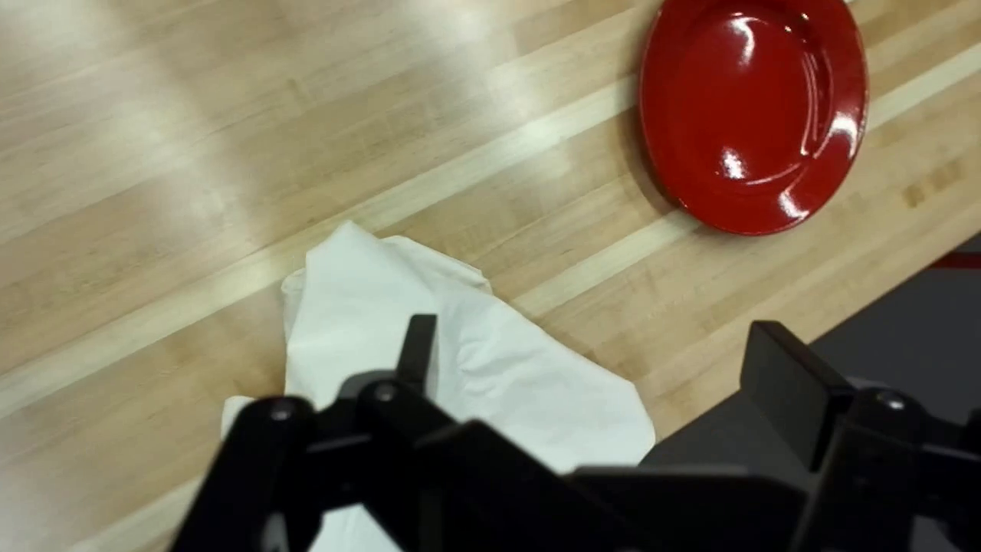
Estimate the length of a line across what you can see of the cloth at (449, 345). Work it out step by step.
Actual span ≈ 28.5 cm
Opposite edges: (285, 302), (637, 395)
Apparent span = √((637 − 285)² + (395 − 302)²) = 364 px
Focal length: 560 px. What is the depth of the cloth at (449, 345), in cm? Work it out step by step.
Depth = focal length × actual span ÷ apparent span = 560 × 28.5 ÷ 364 = 43.8 cm
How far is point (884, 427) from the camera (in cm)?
10.4
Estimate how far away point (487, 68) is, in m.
0.47
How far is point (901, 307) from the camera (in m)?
1.81
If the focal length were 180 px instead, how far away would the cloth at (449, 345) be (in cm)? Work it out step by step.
Depth = focal length × actual span ÷ apparent span = 180 × 28.5 ÷ 364 = 14.1 cm
